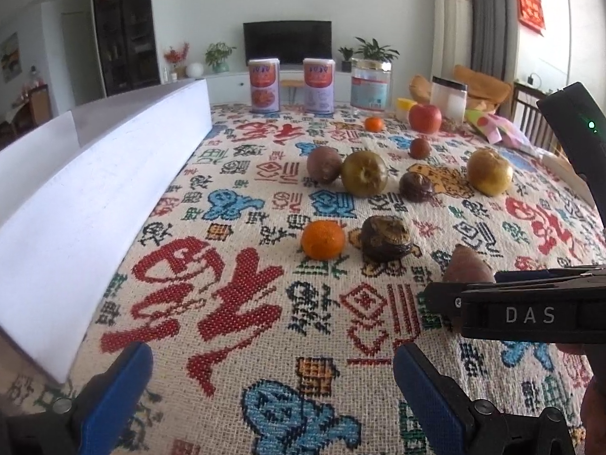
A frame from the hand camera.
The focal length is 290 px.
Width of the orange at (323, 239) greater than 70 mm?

no

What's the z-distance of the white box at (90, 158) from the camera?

172 mm

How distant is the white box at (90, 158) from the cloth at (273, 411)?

204 mm

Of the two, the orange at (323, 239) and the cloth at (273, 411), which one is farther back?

the orange

